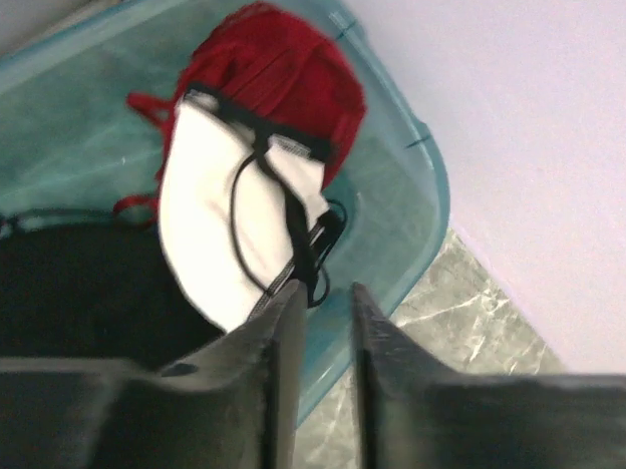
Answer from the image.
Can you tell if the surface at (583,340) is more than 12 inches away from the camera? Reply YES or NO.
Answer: YES
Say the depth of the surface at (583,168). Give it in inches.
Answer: 12.1
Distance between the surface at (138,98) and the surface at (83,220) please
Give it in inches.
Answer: 3.7
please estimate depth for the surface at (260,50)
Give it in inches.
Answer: 11.3
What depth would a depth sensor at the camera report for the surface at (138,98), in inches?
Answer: 12.4
